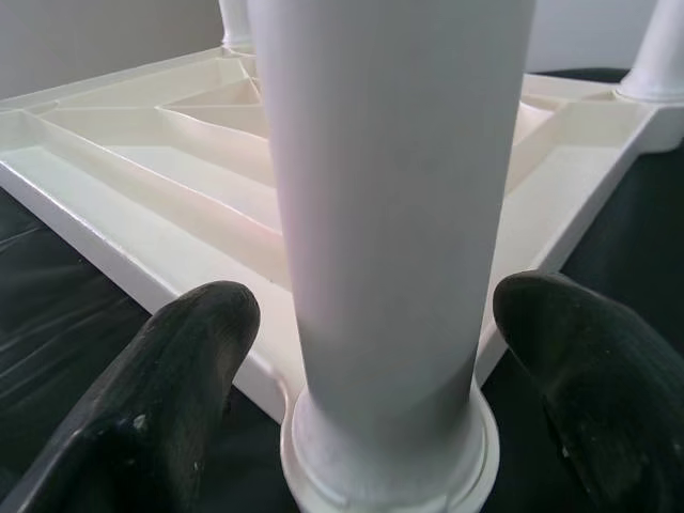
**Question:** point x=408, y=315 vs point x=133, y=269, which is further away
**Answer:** point x=133, y=269

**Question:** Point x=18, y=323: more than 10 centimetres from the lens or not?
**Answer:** yep

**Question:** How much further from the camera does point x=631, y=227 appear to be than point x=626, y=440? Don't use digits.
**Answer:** thirteen centimetres

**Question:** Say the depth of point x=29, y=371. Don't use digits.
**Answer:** sixteen centimetres

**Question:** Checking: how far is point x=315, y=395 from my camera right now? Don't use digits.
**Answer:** nine centimetres

